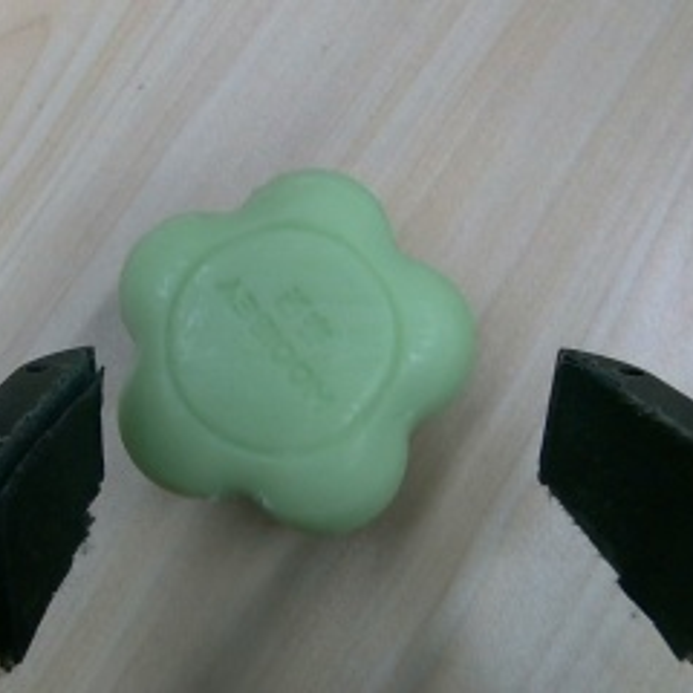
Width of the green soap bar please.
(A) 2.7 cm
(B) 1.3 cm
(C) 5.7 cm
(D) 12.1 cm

C

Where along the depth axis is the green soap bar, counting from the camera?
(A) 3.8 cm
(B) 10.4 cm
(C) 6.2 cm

B

